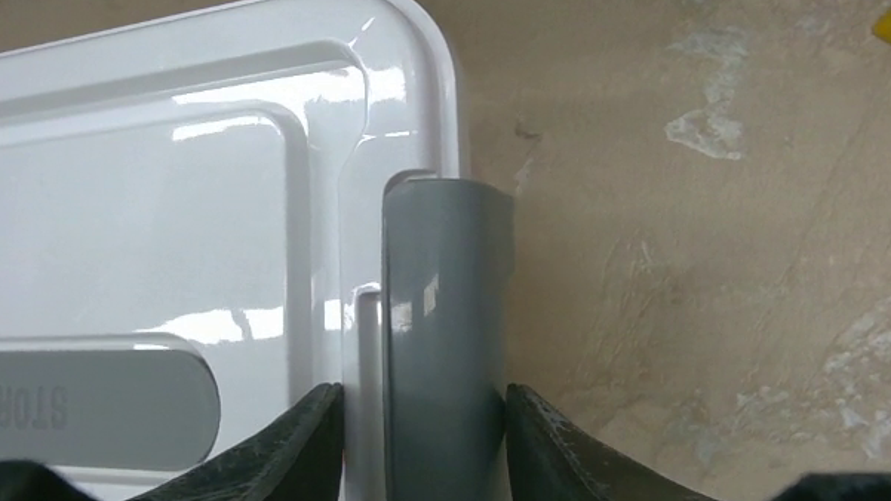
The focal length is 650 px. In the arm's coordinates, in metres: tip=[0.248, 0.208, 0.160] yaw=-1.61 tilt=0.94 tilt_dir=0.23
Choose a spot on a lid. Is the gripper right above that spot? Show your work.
Lid: pixel (89, 202)
Spot straight below the gripper: (425, 402)
Gap right in the image ~ -0.095 m
Gap up in the image ~ 0.052 m
Image right, in the arm's axes = (cos(yaw), sin(yaw)) = (cos(-1.61), sin(-1.61)) = (-0.039, -0.999)
Image up, in the arm's axes = (-sin(yaw), cos(yaw)) = (0.999, -0.039)
Move = gap right * image right + gap up * image up = -0.095 * (-0.039, -0.999) + 0.052 * (0.999, -0.039) = (0.056, 0.093) m
Goal = tip + move = (0.248, 0.208) + (0.056, 0.093) = (0.304, 0.301) m
Length of the move = sqrt(0.056**2 + 0.093**2) = 0.109 m
Lined up (within 0.02 m)? 0.109 >= 0.02, so no
